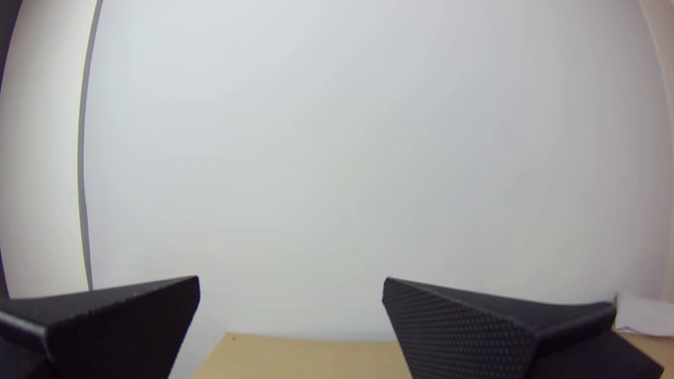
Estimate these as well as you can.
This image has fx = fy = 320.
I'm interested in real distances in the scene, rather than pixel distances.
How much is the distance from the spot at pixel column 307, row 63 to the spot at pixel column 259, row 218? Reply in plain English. Best guess: 32.5 cm.
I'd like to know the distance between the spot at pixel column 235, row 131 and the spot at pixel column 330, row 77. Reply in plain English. The distance is about 21.8 cm.
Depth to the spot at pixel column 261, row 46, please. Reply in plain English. The depth is 59.2 cm.
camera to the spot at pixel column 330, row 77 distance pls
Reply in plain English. Roughly 59.4 cm.
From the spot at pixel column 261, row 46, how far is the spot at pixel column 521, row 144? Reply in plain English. Estimated: 59.1 cm.
